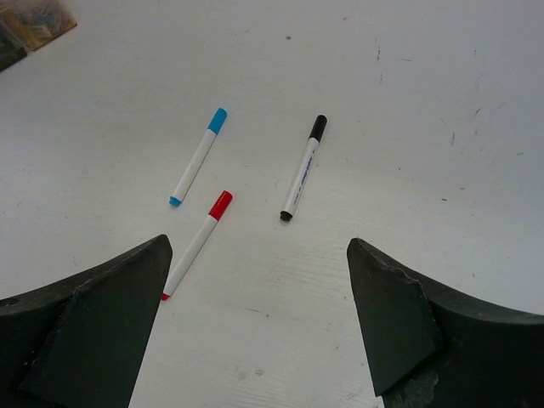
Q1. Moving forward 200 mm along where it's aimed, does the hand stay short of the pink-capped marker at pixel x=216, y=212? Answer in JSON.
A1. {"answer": false}

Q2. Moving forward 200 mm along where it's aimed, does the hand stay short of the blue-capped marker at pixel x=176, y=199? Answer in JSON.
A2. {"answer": false}

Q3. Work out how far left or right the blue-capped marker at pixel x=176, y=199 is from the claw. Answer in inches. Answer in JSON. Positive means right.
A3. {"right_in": -3.7}

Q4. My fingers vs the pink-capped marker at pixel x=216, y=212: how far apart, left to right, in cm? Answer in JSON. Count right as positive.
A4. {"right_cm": -5.1}

